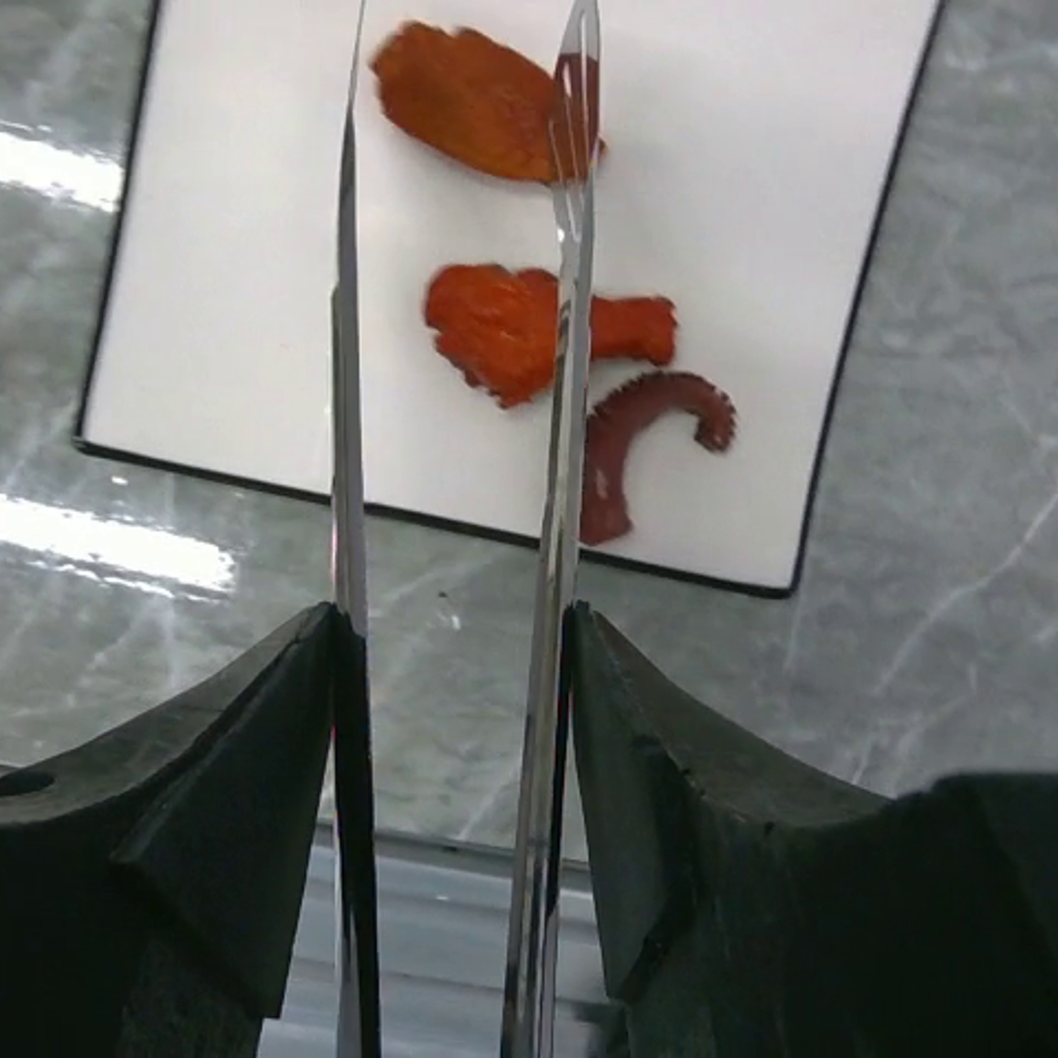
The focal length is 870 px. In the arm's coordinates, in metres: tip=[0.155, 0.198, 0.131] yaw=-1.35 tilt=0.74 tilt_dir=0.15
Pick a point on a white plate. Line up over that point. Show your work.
White plate: at (752, 111)
Going straight down, the gripper lands at: (441, 537)
Error right in the image ~ 0.090 m
Error up in the image ~ 0.124 m
Image right, in the arm's axes = (cos(yaw), sin(yaw)) = (cos(-1.35), sin(-1.35)) = (0.219, -0.976)
Image up, in the arm's axes = (-sin(yaw), cos(yaw)) = (0.976, 0.219)
Move = error right * image right + error up * image up = 0.090 * (0.219, -0.976) + 0.124 * (0.976, 0.219) = (0.141, -0.061) m
Target = tip + move = (0.155, 0.198) + (0.141, -0.061) = (0.296, 0.137) m
Distance to move = sqrt(0.141**2 + (-0.061)**2) = 0.154 m
Lined up before moving (within 0.02 m)? 0.154 >= 0.02, so no
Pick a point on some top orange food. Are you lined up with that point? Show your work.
Top orange food: at (457, 89)
Going straight down, the gripper lands at: (441, 537)
Error right in the image ~ 0.004 m
Error up in the image ~ 0.123 m
Image right, in the arm's axes = (cos(yaw), sin(yaw)) = (cos(-1.35), sin(-1.35)) = (0.219, -0.976)
Image up, in the arm's axes = (-sin(yaw), cos(yaw)) = (0.976, 0.219)
Move = error right * image right + error up * image up = 0.004 * (0.219, -0.976) + 0.123 * (0.976, 0.219) = (0.121, 0.023) m
Target = tip + move = (0.155, 0.198) + (0.121, 0.023) = (0.276, 0.221) m
Distance to move = sqrt(0.121**2 + 0.023**2) = 0.123 m
Lined up (within 0.02 m)? 0.123 >= 0.02, so no
